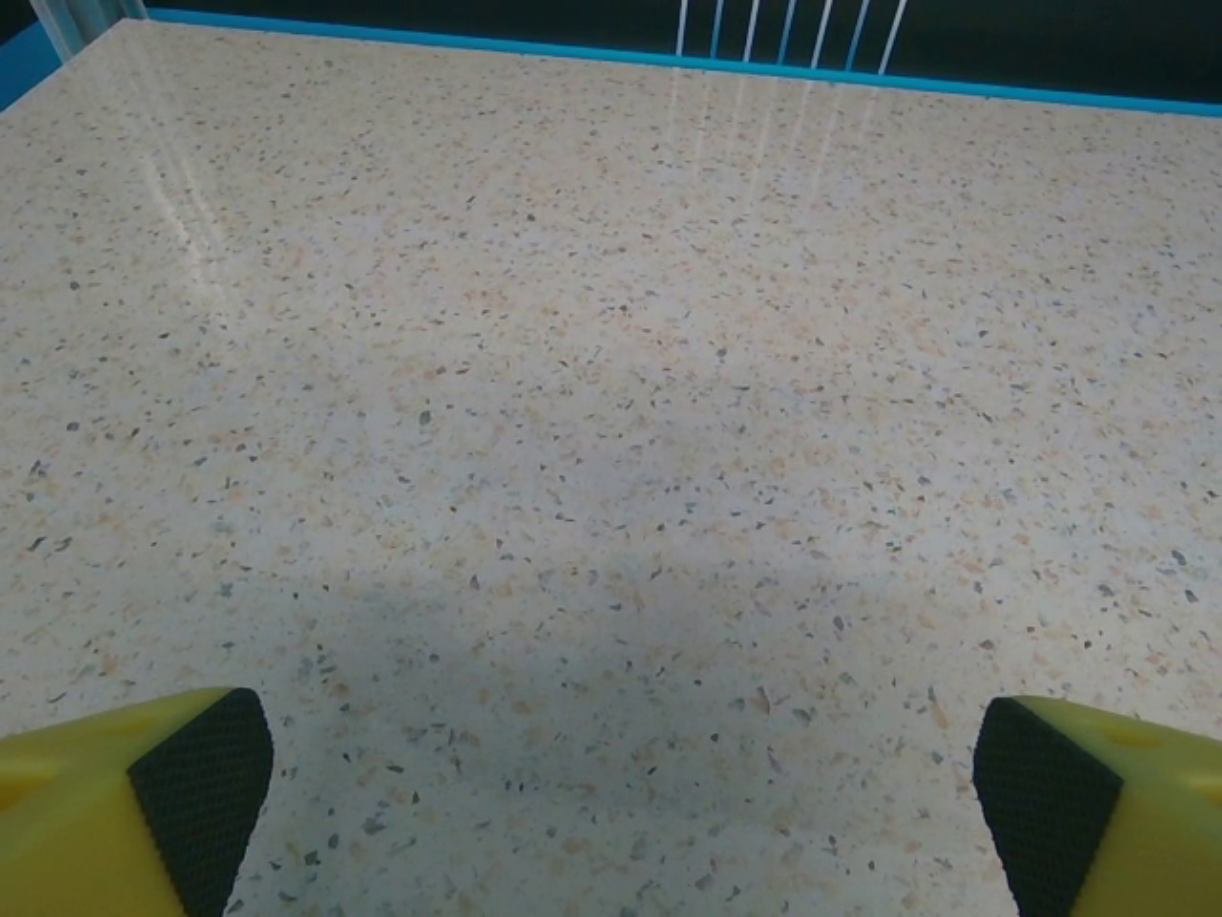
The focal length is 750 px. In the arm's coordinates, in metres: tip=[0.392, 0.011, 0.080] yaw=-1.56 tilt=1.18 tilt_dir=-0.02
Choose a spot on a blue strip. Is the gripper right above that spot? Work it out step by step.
Blue strip: pixel (480, 42)
Going straight down, the gripper lands at: (598, 861)
Offset right in the picture: about -0.072 m
Offset up in the picture: about 0.386 m
Picture right, in the arm's axes = (cos(yaw), sin(yaw)) = (cos(-1.56), sin(-1.56)) = (0.011, -1.000)
Picture up, in the arm's axes = (-sin(yaw), cos(yaw)) = (1.000, 0.011)
Move = offset right * picture right + offset up * picture up = -0.072 * (0.011, -1.000) + 0.386 * (1.000, 0.011) = (0.385, 0.076) m
Goal = tip + move = (0.392, 0.011) + (0.385, 0.076) = (0.777, 0.087) m
Length of the move = sqrt(0.385^2 + 0.076^2) = 0.392 m
Lined up (within 0.02 m)? 0.392 >= 0.02, so no
